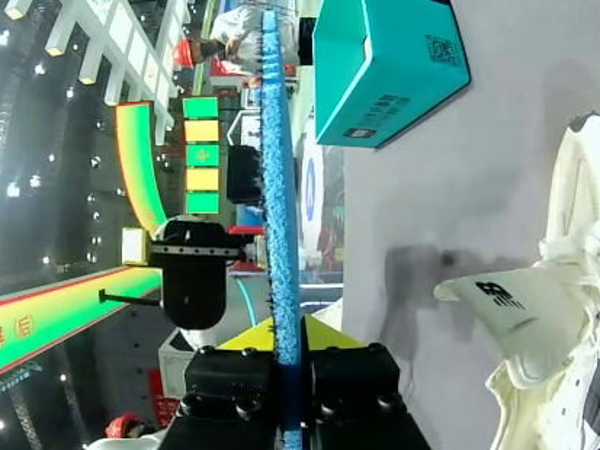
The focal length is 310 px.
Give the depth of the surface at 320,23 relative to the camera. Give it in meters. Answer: 0.59m.
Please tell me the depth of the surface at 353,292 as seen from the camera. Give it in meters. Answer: 0.83m.
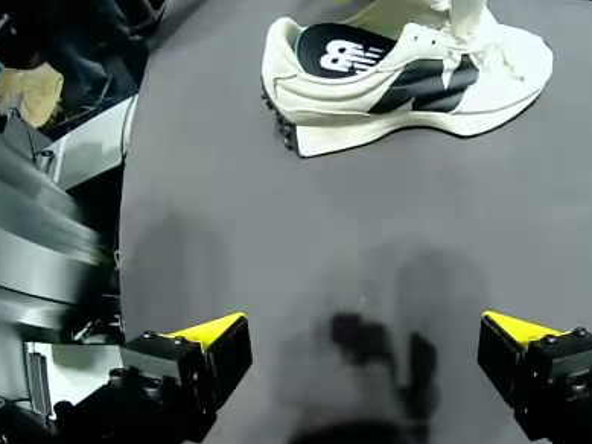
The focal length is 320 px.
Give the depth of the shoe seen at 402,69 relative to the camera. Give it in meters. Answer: 0.21m.
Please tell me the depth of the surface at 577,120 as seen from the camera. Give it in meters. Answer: 0.23m.
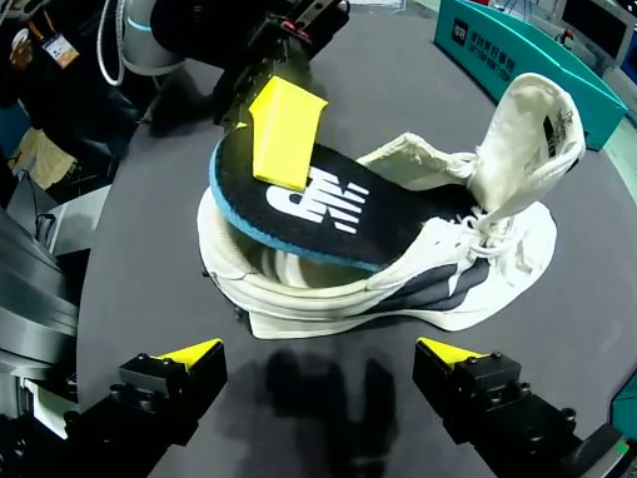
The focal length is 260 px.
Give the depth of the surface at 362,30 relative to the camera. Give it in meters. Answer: 0.50m.
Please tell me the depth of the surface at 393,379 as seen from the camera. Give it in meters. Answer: 0.17m.
